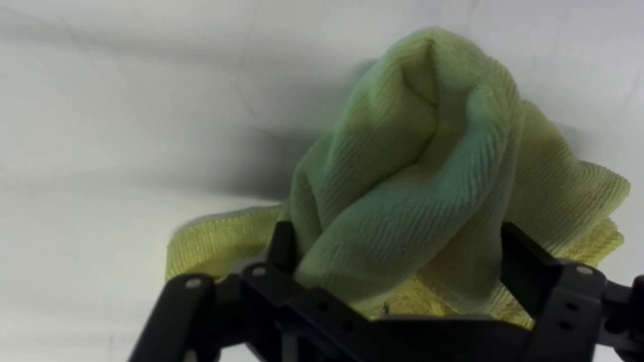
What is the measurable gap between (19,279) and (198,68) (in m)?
0.126

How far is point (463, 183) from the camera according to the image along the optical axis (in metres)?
0.120

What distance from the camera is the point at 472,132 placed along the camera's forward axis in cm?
12.6

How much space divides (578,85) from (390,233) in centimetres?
12.9

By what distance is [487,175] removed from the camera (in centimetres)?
12.1

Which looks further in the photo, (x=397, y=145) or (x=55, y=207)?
(x=55, y=207)

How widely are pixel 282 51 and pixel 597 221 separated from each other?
146mm

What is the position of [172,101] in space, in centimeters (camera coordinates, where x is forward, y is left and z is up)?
(15.8, 6.5, 3.5)

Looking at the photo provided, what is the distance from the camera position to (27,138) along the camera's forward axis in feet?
0.510

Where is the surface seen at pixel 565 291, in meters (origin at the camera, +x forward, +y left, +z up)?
(0.098, -0.064, -0.029)

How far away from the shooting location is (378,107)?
0.135 m

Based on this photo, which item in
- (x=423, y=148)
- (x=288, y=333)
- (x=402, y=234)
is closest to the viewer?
(x=288, y=333)

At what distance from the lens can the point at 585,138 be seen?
0.182m

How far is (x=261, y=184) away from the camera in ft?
0.557

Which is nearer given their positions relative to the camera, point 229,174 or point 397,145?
point 397,145

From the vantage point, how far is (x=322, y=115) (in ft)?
0.543

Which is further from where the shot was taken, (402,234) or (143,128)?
(143,128)

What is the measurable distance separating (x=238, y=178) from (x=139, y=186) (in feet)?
0.142

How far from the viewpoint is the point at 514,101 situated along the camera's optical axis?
128 mm

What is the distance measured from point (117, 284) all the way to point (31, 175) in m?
0.060

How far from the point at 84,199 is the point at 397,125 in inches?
5.44

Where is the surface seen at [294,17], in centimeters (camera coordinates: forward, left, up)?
(15.5, 1.2, 7.0)

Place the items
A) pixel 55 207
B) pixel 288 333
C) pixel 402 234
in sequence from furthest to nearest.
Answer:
1. pixel 55 207
2. pixel 402 234
3. pixel 288 333
